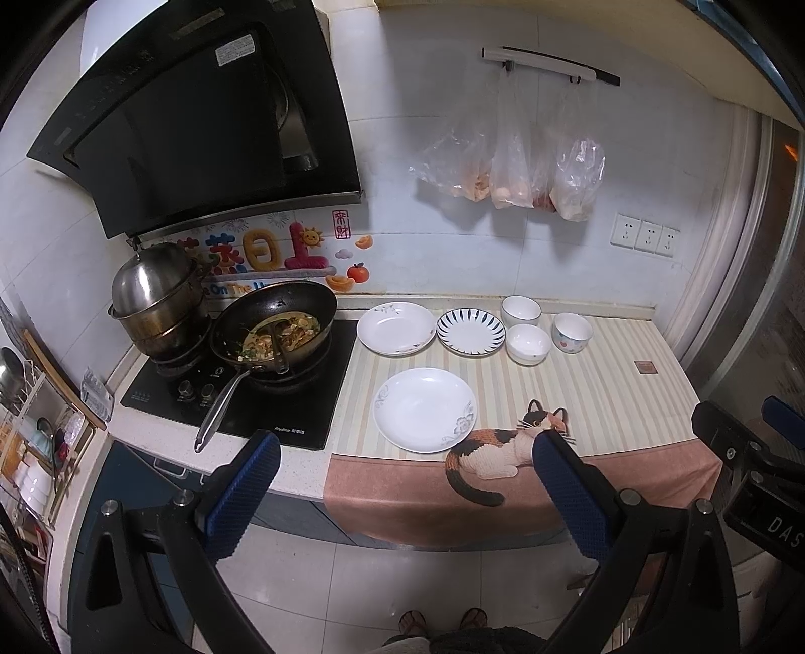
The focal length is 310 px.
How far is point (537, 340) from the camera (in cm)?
74.1
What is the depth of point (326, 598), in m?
0.86
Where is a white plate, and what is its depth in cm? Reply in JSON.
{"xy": [396, 328], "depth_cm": 84.0}
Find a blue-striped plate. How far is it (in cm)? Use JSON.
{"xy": [471, 332], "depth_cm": 81.6}
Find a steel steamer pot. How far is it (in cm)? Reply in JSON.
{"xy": [156, 302], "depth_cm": 57.5}
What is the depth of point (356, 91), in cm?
50.5
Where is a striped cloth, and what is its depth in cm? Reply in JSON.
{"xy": [604, 383], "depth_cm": 66.1}
